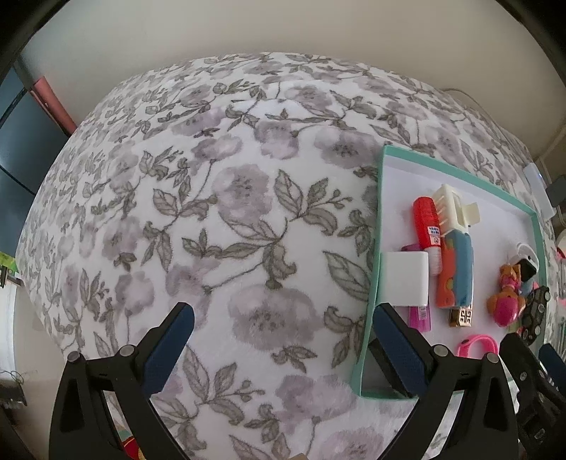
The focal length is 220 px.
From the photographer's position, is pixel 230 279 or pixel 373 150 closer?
pixel 230 279

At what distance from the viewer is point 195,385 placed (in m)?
0.15

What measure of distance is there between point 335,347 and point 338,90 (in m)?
0.34

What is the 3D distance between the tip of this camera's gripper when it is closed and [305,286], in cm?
5.4

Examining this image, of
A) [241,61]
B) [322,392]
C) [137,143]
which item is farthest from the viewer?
[241,61]

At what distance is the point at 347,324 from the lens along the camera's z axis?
167 mm

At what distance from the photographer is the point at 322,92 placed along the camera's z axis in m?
0.27

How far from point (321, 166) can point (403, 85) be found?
0.922ft

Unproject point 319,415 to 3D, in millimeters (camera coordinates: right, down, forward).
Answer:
(32, 146, 140)

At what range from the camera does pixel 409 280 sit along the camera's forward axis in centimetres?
13.9

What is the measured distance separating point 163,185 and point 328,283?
0.719 ft

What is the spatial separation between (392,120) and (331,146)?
0.12 metres

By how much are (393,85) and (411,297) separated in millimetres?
362

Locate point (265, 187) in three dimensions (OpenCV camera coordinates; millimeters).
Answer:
(-17, -57, 216)

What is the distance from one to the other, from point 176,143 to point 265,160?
0.14 metres

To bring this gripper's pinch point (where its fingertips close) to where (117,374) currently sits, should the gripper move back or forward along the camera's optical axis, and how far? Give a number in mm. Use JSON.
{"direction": "back", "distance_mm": 83}

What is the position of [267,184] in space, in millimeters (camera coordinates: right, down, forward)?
(-15, -60, 217)

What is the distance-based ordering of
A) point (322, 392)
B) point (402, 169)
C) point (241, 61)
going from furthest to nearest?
point (241, 61)
point (402, 169)
point (322, 392)

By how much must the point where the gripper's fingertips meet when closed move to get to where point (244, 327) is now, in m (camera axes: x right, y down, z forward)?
(-0.032, 0.036, 0.042)

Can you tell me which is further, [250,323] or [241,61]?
[241,61]

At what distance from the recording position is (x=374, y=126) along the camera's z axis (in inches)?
9.31

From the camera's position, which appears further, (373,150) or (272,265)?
(373,150)

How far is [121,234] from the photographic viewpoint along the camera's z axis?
0.21m

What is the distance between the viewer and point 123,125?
30.6 cm

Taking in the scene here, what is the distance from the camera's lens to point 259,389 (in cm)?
15.3

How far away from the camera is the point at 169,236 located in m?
0.21

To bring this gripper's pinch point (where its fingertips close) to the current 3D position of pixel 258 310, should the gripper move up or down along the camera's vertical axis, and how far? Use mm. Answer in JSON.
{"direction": "down", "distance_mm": 22}
